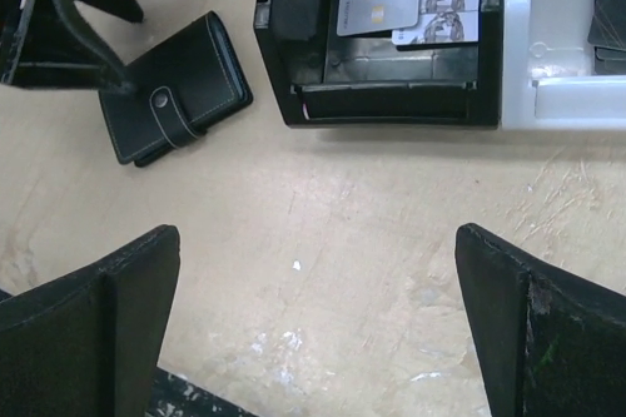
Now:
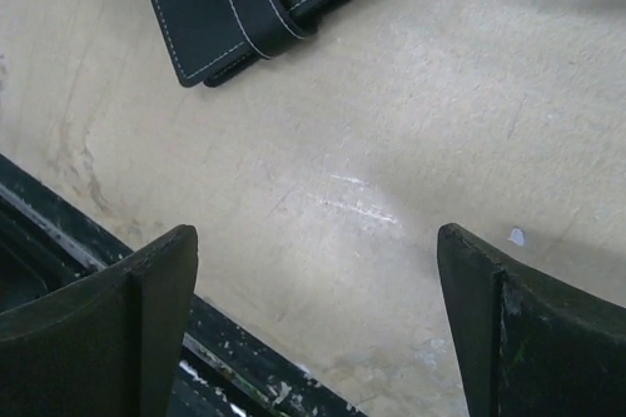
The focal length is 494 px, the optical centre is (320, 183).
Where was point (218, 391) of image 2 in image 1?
hidden
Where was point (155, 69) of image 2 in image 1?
[90, 191]
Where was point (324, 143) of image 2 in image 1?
[197, 226]
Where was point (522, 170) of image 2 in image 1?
[296, 230]
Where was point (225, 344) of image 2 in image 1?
hidden
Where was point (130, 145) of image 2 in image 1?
[66, 242]
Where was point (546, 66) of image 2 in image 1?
[303, 178]
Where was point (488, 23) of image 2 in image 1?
[277, 159]
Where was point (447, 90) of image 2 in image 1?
[260, 193]
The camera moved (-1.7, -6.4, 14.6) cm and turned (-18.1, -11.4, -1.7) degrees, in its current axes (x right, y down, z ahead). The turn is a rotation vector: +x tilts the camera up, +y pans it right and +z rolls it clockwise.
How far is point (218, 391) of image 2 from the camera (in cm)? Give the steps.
Same point in image 1: hidden, so can't triangulate
Depth by eye ≈ 24.6 cm
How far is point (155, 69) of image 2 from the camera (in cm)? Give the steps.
Same point in image 1: (90, 191)
Lens distortion: small
Corrected for the turn = (90, 191) rotated by (18.1, 11.4, 1.7) degrees = (196, 30)
Disparity in x = 196 - 155 = 41 px
Pixels from centre = 196 - 320 = -124 px
Depth = (focal length * move right - pixels from centre * move ahead) / disparity = (494 * (-1.7) - (-124) * 14.6) / 41 = (-839.8 - (-1810.4)) / 41 = 970.6 / 41 = 23.7 cm
